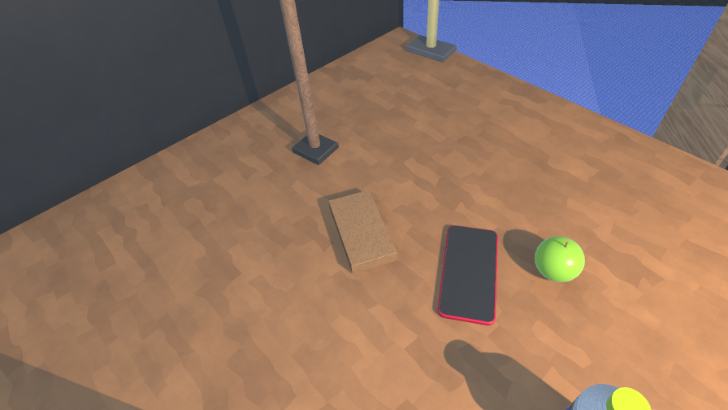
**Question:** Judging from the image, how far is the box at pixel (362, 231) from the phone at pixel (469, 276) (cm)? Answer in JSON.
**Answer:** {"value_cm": 16.3}

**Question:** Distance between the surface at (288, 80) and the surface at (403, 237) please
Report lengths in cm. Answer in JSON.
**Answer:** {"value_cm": 48.2}

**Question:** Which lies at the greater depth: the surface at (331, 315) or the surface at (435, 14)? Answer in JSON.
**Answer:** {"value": "surface at (435, 14)"}

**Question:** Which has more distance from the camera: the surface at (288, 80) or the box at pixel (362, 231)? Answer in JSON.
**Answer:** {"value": "surface at (288, 80)"}

